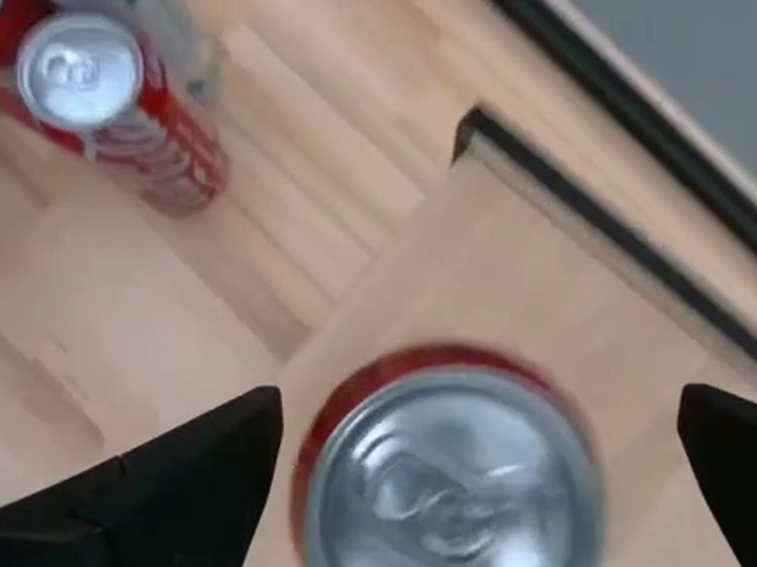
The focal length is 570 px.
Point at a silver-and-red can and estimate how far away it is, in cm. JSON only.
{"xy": [97, 91], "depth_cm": 25.3}
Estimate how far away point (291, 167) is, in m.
0.38
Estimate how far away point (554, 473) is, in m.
0.18
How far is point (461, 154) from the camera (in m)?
0.24
